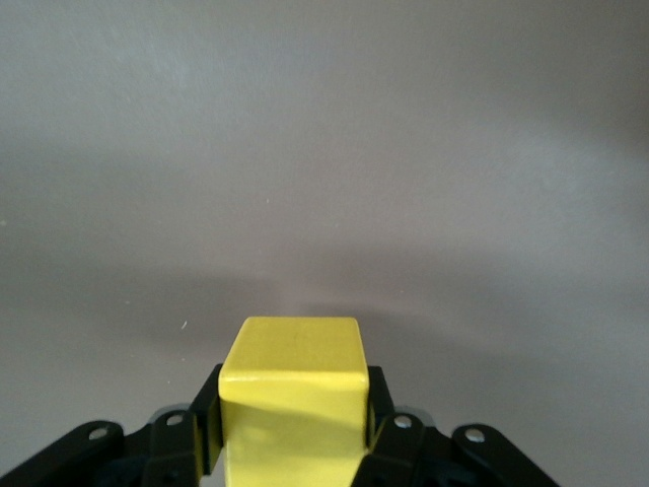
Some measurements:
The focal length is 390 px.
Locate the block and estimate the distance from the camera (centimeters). (294, 391), 12.6 centimetres
